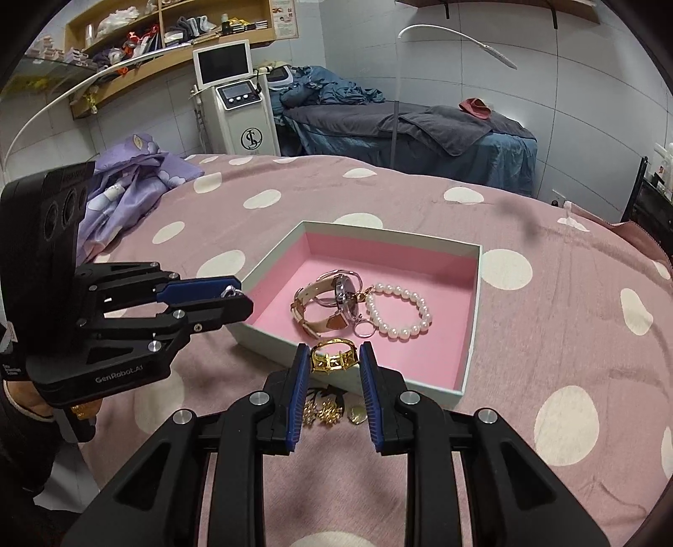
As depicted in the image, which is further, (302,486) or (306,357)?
(302,486)

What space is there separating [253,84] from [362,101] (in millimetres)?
719

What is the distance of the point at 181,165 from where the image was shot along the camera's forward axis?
0.55 metres

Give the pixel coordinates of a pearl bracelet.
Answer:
[400,312]

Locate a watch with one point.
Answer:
(332,299)

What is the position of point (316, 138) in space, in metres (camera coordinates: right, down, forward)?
(-0.120, -0.852, 1.347)

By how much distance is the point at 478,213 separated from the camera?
0.32 metres

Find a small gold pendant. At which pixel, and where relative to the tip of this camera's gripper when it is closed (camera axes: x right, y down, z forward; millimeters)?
(337, 412), offset (-1, 57, 42)

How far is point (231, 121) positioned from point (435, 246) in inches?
55.06

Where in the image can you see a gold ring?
(332, 358)

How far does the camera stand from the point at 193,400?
0.589 feet

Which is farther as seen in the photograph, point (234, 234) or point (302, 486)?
point (234, 234)

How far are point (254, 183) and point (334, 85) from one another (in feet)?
4.99

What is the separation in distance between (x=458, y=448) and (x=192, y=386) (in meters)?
0.21

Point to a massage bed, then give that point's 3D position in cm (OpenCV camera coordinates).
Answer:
(421, 126), at (27.9, -51.5, 70.3)

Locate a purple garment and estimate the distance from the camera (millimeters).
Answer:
(135, 185), 437 millimeters

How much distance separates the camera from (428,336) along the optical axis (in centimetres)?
20.7

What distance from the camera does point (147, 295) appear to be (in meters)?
0.14

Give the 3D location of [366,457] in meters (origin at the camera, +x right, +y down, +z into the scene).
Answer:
(0.020, 0.115, 0.142)

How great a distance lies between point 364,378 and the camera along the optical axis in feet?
0.32

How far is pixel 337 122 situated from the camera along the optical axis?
113.5cm

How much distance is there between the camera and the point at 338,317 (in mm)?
211

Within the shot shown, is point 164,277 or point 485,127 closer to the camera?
point 164,277
